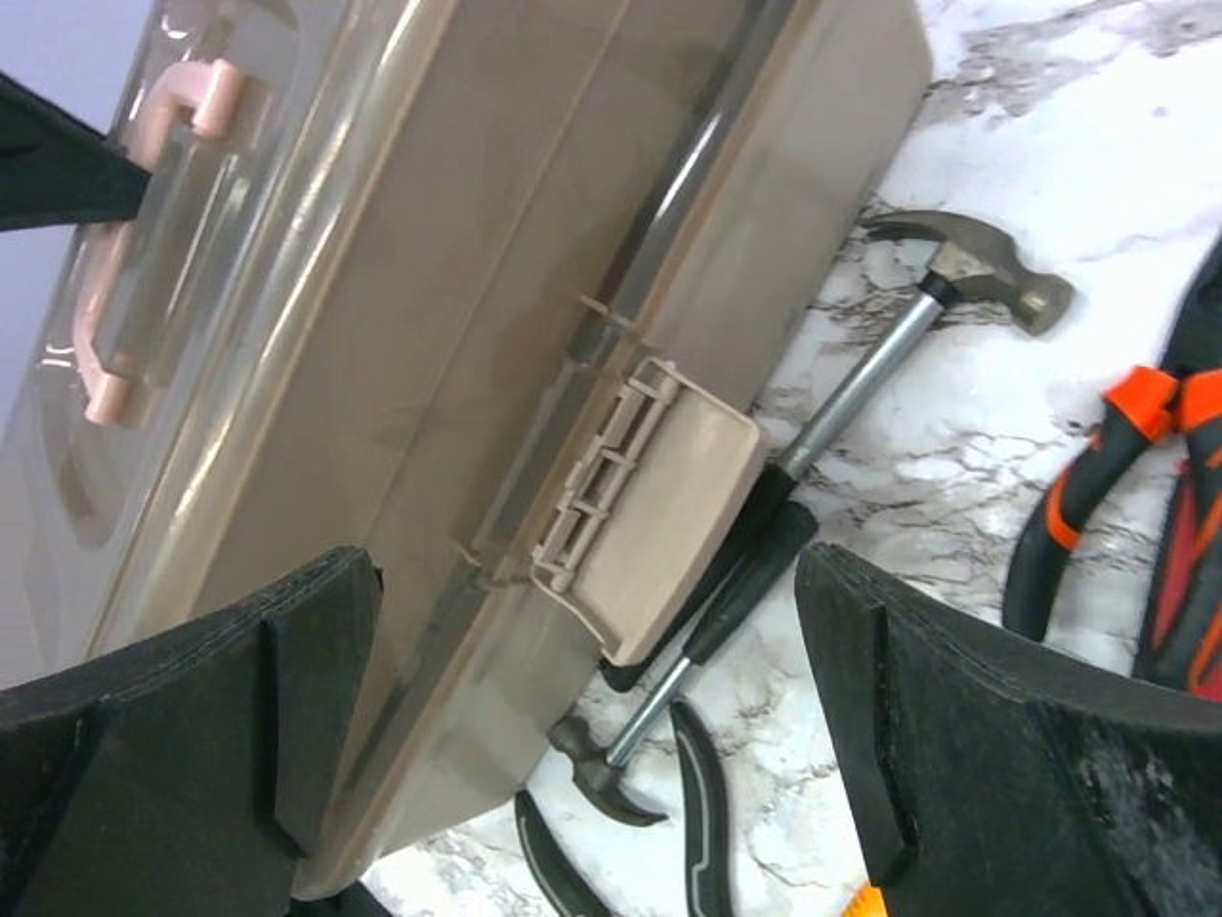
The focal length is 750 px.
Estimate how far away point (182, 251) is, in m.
0.231
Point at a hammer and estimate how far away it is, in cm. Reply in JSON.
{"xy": [974, 266], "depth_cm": 26.6}
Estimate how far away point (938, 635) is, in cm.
9.3
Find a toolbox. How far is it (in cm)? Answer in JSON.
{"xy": [464, 272], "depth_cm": 21.8}
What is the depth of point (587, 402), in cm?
24.3
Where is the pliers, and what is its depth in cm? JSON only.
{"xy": [1165, 400], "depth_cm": 22.5}
